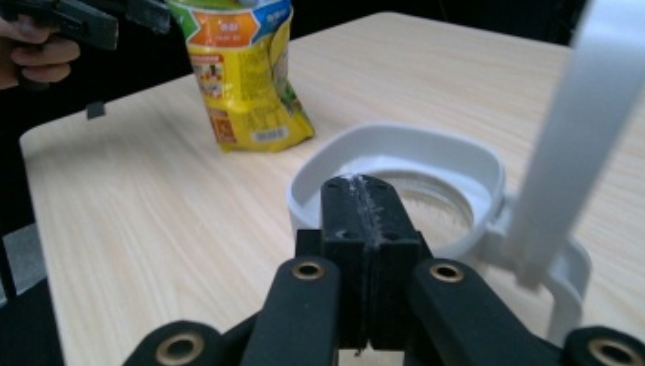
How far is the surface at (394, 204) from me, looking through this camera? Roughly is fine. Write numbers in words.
Ninety-three millimetres

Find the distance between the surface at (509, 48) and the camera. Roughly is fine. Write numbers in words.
Five hundred sixteen millimetres

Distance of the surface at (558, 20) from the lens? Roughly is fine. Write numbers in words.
One thousand three hundred seventy-six millimetres

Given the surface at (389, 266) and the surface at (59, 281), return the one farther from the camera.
The surface at (59, 281)

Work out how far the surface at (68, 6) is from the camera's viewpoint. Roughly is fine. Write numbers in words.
Two hundred ninety-one millimetres

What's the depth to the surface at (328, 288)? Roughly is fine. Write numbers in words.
Sixty-six millimetres

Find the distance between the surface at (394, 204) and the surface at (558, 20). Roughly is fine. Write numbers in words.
One thousand six hundred eighteen millimetres

